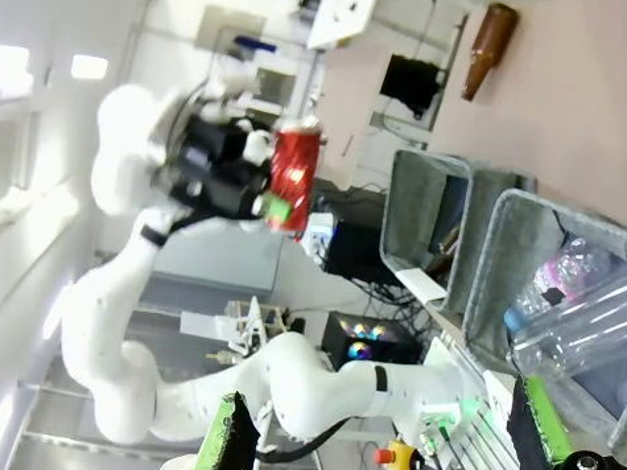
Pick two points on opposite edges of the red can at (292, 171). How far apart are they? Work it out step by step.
True size ≈ 13.1 cm
Opposite edges: (285, 230), (300, 118)
Apparent size = √((300 − 285)² + (230 − 118)²) = 113 px
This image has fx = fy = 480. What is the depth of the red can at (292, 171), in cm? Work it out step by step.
Depth = focal length × true size ÷ apparent size = 480 × 13.1 ÷ 113 = 55.6 cm
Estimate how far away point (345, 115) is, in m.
1.942
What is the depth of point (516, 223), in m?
0.590
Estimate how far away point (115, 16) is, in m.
3.539
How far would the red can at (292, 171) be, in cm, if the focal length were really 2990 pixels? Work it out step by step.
Depth = focal length × true size ÷ apparent size = 2990 × 13.1 ÷ 113 = 346.6 cm
